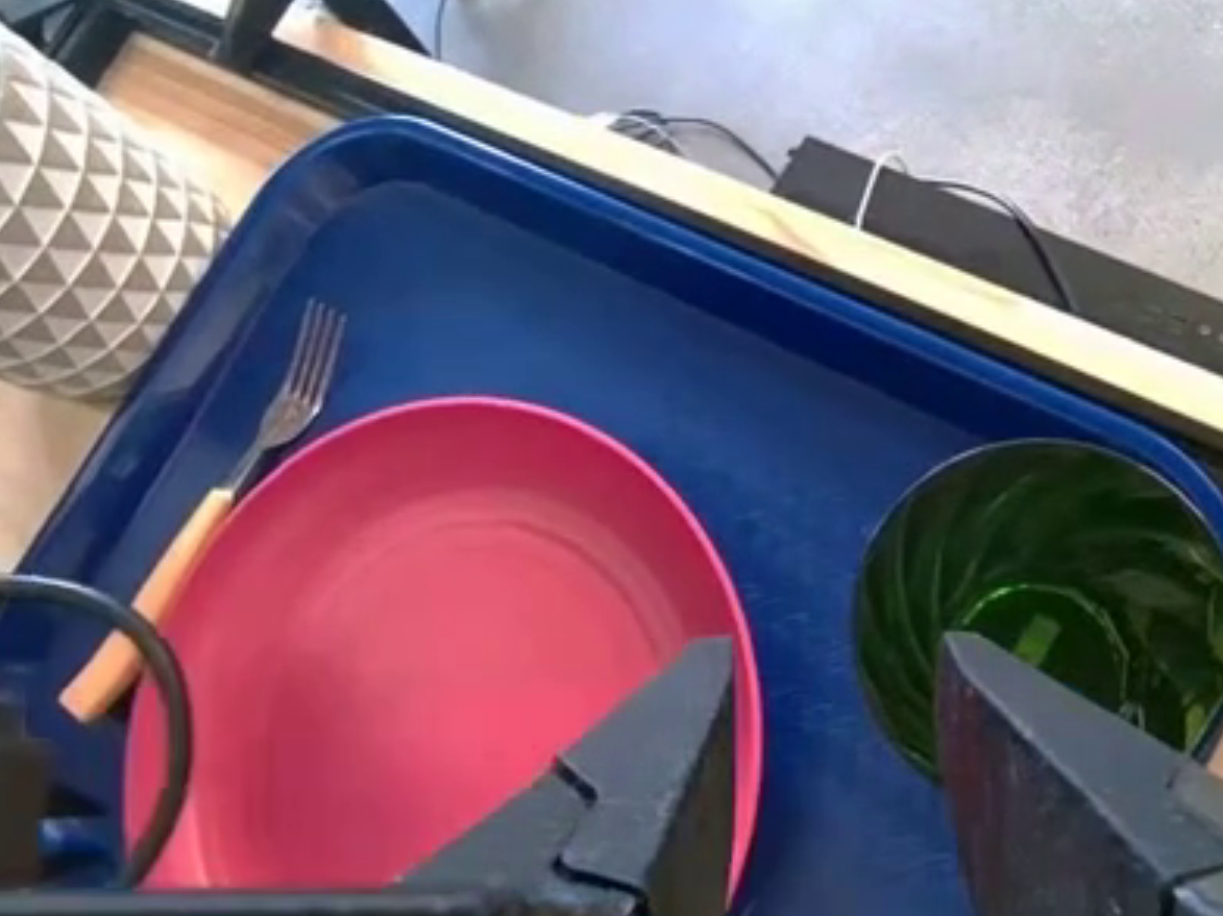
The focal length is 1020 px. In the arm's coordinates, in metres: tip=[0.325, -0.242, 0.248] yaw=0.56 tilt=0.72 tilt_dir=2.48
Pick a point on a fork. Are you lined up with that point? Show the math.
Fork: at (101, 683)
Where the gripper would land if lowered vertically: (997, 779)
Gap right in the image ≈ -0.364 m
Gap up in the image ≈ 0.041 m
Image right, in the arm's axes = (cos(yaw), sin(yaw)) = (cos(0.56), sin(0.56)) = (0.847, 0.531)
Image up, in the arm's axes = (-sin(yaw), cos(yaw)) = (-0.531, 0.847)
Move = gap right * image right + gap up * image up = -0.364 * (0.847, 0.531) + 0.041 * (-0.531, 0.847) = (-0.330, -0.159) m
New position = tip + move = (0.325, -0.242) + (-0.330, -0.159) = (-0.005, -0.401) m
Distance to move = sqrt((-0.330)^2 + (-0.159)^2) = 0.366 m
Lined up (within 0.02 m)? 0.366 >= 0.02, so no
